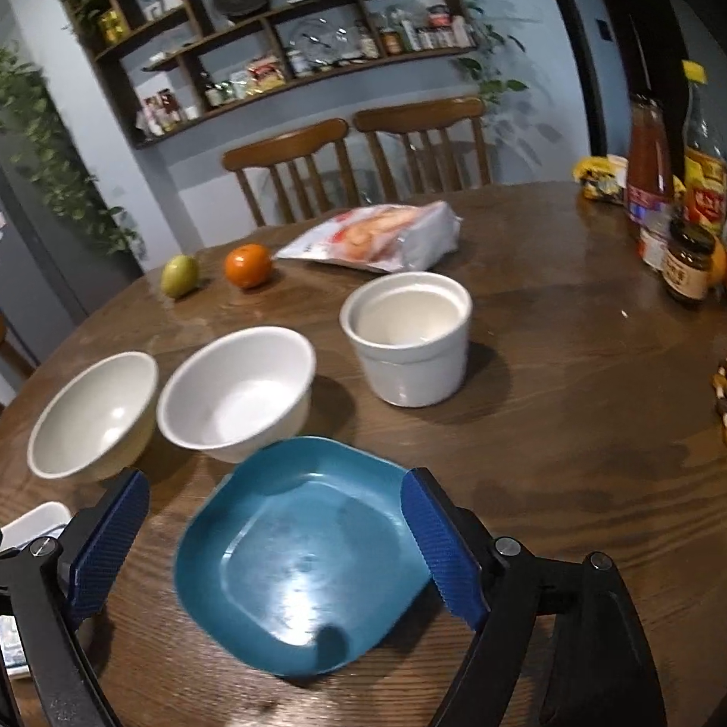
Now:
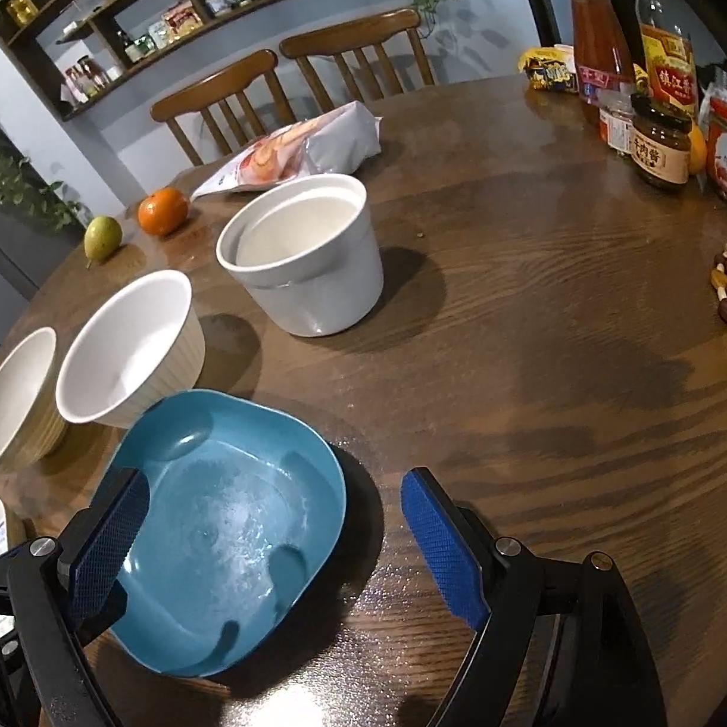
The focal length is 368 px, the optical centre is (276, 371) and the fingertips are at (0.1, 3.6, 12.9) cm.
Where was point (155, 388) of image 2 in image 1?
[274, 430]
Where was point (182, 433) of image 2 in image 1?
[290, 472]
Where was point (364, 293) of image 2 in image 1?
[451, 378]
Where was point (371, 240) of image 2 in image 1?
[465, 337]
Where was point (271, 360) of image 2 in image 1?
[367, 421]
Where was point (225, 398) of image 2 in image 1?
[341, 447]
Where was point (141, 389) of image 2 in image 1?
[266, 430]
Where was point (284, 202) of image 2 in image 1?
[394, 290]
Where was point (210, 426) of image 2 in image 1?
[317, 469]
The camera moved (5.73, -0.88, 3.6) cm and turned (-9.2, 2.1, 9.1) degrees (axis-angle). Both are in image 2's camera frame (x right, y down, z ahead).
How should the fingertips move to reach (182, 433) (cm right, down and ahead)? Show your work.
Same point in image 1: (290, 472)
Lens distortion: small
With the camera's turn undone = (290, 472) rotated by (9.2, -2.1, -9.1) degrees = (287, 408)
Parallax in x = 287 - 182 = 105 px
Pixels from centre = 287 - 276 = 11 px
Depth = (focal length · move right - pixels from centre · move ahead) / parallax = (368 · 5.73 - 11 · 3.6) / 105 = (2108.64 - 39.6) / 105 = 2069.04 / 105 = 19.7 cm
Right of the camera ≈ -5.2 cm
Down from the camera ≈ 3.4 cm
Offset = (right, down, depth) - fingertips = (-5.2, 3.4, 19.7) - (0.1, 3.6, 12.9) = (-5.3, -0.2, 6.8) cm
Between the fingers? no
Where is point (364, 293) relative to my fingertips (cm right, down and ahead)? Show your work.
Same point in image 1: (451, 378)
Lens distortion: too large to triangulate
Depth ≈ 18.1 cm
Right of the camera ≈ 4.5 cm
Down from the camera ≈ -4.0 cm
Offset = (right, down, depth) - fingertips = (4.5, -4.0, 18.1) - (0.1, 3.6, 12.9) = (4.4, -7.6, 5.2) cm
Between the fingers? no
